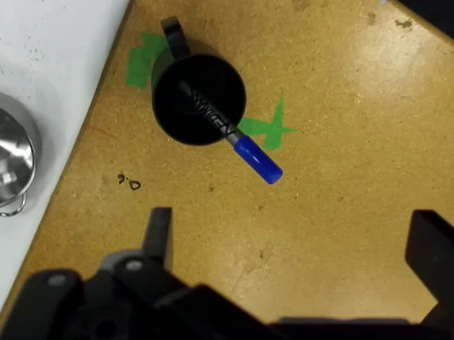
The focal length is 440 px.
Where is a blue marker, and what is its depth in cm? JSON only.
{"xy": [248, 150], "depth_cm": 35.8}
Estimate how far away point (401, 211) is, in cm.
58.7
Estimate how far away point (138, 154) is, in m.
0.50
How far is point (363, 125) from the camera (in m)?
0.52
